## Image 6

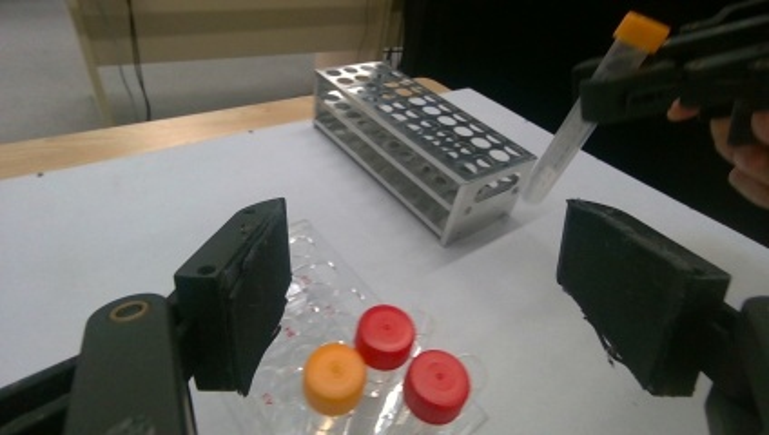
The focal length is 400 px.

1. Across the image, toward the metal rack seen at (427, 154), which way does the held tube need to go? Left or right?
left
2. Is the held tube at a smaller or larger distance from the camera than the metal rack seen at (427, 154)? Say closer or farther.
closer
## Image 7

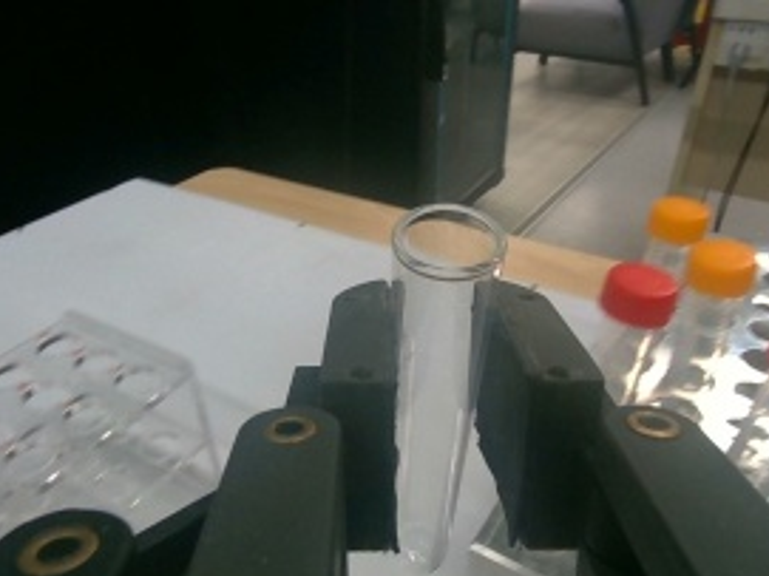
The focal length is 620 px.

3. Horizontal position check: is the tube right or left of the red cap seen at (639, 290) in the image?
left
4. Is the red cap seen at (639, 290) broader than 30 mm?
Nope.
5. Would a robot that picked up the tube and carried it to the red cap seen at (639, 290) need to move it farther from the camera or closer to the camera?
farther
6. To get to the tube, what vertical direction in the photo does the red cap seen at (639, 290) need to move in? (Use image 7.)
down
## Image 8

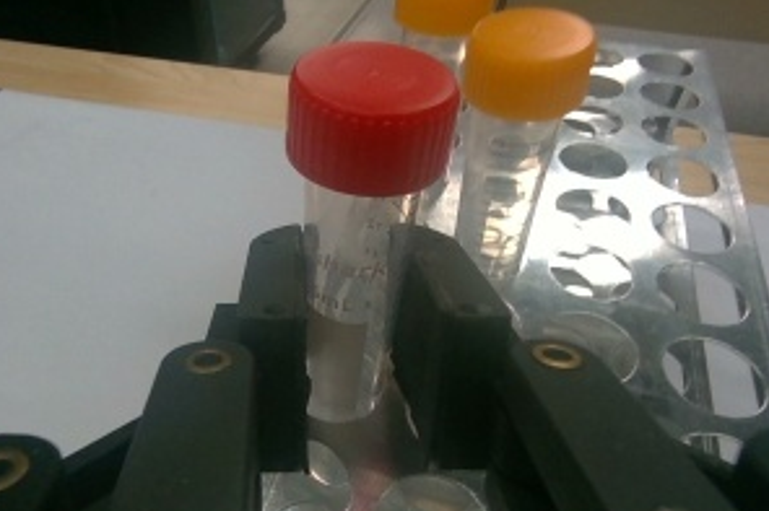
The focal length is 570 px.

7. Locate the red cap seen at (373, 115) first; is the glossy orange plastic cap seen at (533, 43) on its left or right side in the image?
right
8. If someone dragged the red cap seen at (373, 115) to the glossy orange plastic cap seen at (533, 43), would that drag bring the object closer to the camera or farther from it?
farther
